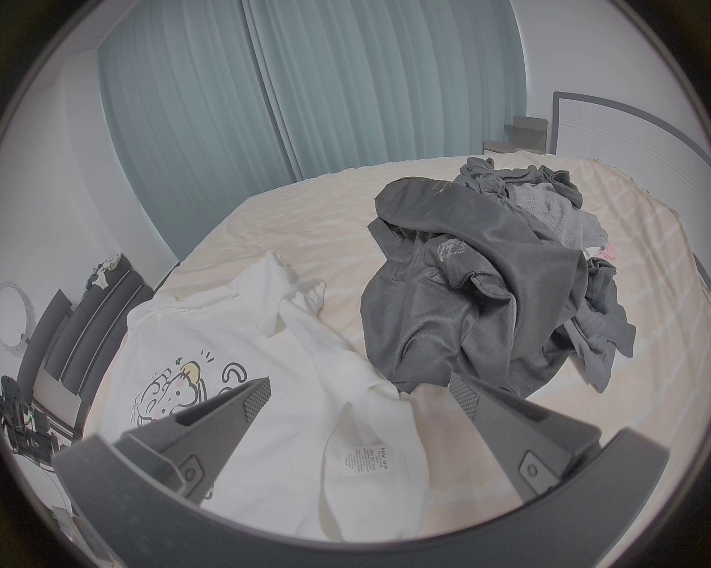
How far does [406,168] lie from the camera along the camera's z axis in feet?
2.373

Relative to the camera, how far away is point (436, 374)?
0.124 m

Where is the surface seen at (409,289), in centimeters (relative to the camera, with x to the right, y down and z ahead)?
(5.3, 0.5, 18.3)

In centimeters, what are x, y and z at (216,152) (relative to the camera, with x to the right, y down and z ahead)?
(-100.6, -95.6, 102.5)

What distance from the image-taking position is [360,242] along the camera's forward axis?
356mm

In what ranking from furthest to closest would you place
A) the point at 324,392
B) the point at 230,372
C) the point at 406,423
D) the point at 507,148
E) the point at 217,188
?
the point at 217,188 → the point at 507,148 → the point at 230,372 → the point at 324,392 → the point at 406,423

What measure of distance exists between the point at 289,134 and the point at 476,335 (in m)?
1.399

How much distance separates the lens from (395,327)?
188mm

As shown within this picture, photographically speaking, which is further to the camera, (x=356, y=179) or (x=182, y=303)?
(x=356, y=179)

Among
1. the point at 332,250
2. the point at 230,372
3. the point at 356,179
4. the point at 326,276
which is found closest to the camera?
the point at 230,372

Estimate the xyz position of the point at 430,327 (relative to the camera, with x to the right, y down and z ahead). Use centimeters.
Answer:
(5.8, 3.3, 13.9)

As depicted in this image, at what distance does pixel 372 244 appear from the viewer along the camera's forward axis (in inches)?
13.45

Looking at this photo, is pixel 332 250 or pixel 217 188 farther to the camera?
pixel 217 188

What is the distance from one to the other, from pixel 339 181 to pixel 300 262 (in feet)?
1.823

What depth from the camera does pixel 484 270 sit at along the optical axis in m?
0.114

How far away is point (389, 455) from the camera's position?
12.1 cm

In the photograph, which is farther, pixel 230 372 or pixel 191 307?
pixel 191 307

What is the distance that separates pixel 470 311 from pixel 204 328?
14.76 inches

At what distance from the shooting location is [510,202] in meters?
0.205

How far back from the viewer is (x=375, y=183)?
0.627m

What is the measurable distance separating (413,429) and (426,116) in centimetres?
147.5

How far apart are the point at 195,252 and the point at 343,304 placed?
685mm

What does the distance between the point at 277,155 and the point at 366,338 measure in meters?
1.386
